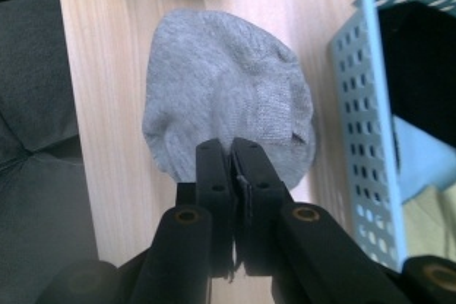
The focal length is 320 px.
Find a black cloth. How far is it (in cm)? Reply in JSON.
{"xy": [445, 50], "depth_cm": 23.3}
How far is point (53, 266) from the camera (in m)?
0.353
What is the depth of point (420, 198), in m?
0.240
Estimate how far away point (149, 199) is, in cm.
26.4
